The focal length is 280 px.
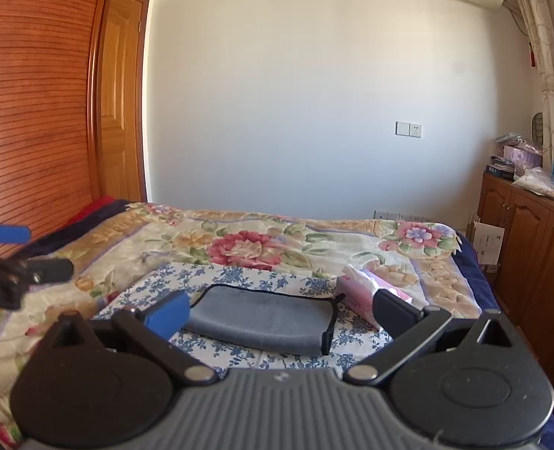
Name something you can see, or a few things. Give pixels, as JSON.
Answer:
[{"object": "wooden wardrobe", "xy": [37, 111]}]

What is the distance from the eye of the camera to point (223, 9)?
4.969ft

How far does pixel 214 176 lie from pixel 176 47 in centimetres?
106.7

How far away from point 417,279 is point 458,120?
1.336 metres

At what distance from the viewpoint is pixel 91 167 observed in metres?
0.978

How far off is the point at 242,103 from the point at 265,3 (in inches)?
30.24

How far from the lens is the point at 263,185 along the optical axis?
1904 millimetres

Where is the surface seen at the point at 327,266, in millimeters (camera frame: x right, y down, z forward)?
(147, 121, 798)

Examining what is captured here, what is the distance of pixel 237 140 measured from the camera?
183.7 centimetres

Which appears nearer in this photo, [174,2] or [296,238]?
[296,238]

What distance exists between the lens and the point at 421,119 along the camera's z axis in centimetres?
149.7

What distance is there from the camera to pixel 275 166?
1836 mm

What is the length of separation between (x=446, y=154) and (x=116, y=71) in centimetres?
233.1

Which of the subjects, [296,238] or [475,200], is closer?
[296,238]

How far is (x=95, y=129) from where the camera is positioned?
0.943 meters

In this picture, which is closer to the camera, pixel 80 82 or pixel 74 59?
pixel 74 59

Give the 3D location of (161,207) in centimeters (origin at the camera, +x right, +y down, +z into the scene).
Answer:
(-54.3, -8.4, 122.9)

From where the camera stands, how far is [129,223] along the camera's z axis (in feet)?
3.227
